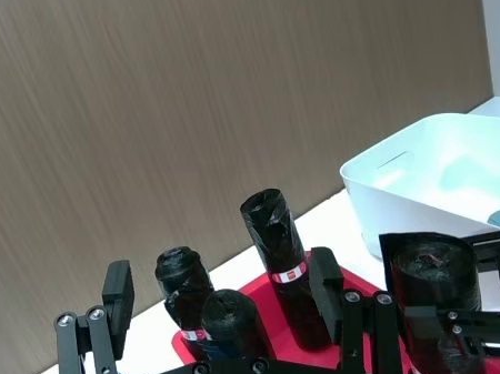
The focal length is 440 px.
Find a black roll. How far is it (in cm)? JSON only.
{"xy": [231, 322], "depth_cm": 27.6}
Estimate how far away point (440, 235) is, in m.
0.279
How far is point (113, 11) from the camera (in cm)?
51.2
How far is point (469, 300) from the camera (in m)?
0.254
